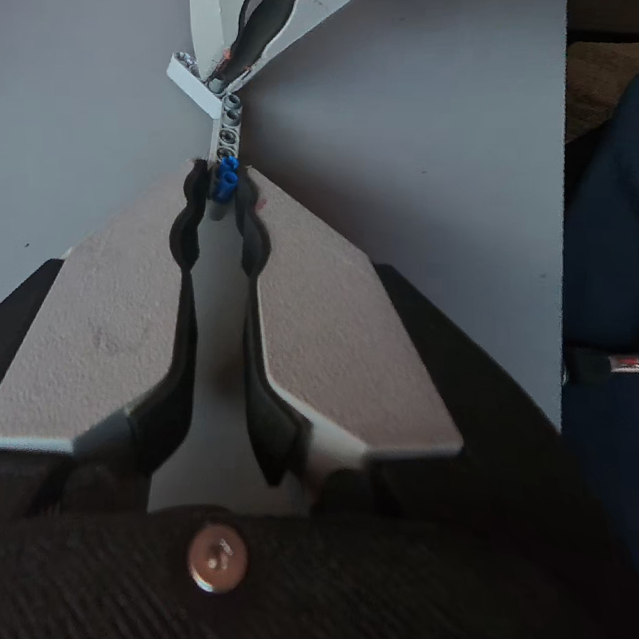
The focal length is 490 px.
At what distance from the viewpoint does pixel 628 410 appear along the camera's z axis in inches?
11.22

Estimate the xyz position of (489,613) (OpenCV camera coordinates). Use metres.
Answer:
(0.014, 0.026, 0.057)

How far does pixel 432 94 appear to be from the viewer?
0.621 feet

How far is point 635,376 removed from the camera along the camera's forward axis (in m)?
0.280

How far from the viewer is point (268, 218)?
10.5cm

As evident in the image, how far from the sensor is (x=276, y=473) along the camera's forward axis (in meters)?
0.148

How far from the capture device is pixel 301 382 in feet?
0.250

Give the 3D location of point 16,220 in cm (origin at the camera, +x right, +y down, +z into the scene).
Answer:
(-9.2, -3.0, 13.1)

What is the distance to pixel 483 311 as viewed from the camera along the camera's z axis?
18.5cm

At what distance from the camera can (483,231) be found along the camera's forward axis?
189 millimetres

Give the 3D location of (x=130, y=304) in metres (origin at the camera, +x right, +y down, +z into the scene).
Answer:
(-0.033, -0.003, 0.082)

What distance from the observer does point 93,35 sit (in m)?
0.143
